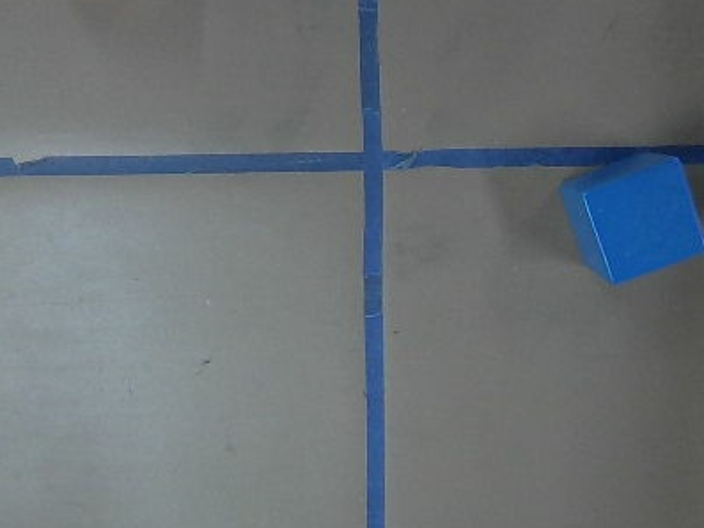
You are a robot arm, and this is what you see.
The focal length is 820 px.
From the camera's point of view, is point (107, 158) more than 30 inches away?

no

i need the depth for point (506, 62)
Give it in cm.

42.5 centimeters

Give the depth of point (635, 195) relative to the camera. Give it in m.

0.384 meters

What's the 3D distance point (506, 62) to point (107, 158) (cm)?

21.4 centimeters

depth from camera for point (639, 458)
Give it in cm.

46.1 centimeters

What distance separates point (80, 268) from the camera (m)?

0.449 meters

